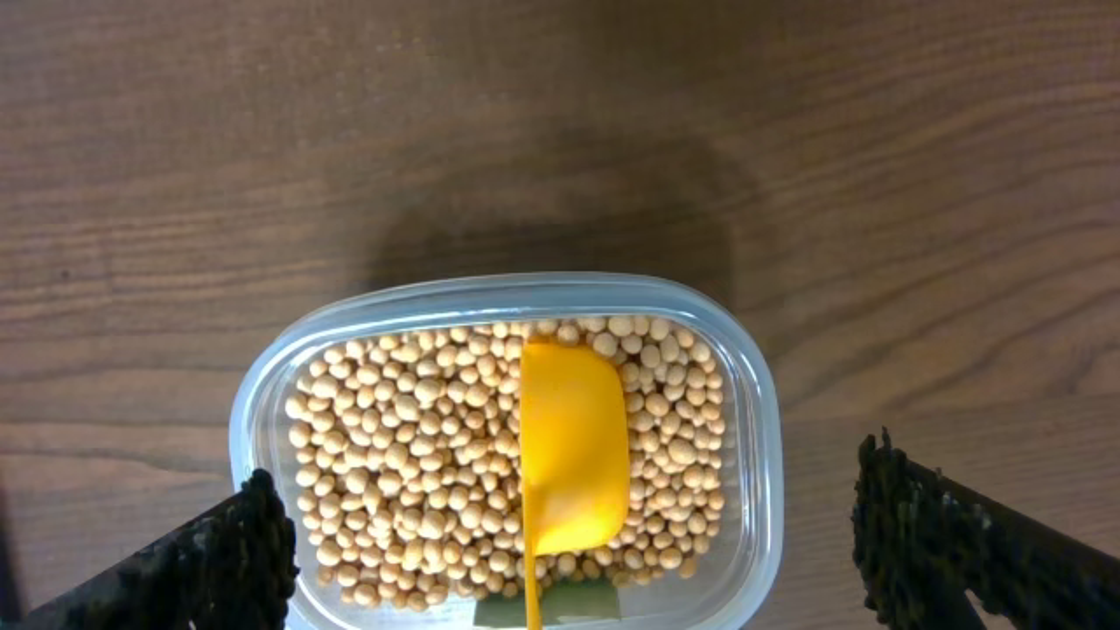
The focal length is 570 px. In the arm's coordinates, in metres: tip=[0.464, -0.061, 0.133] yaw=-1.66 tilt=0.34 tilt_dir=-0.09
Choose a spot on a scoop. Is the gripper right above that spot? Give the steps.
Scoop: at (573, 408)
Going straight down, the gripper lands at: (555, 412)
Offset right in the image ≈ 0.005 m
Offset up in the image ≈ 0.000 m
Image right, in the arm's axes = (cos(yaw), sin(yaw)) = (cos(-1.66), sin(-1.66)) = (-0.089, -0.996)
Image up, in the arm's axes = (-sin(yaw), cos(yaw)) = (0.996, -0.089)
Move = offset right × image right + offset up × image up = 0.005 × (-0.089, -0.996) + 0.000 × (0.996, -0.089) = (0.000, -0.005) m
Target = tip + move = (0.464, -0.061) + (0.000, -0.005) = (0.464, -0.066) m
Length of the move = √(0.000² + (-0.005)²) = 0.005 m
Lined up (within 0.02 m)? 0.005 < 0.02, so yes
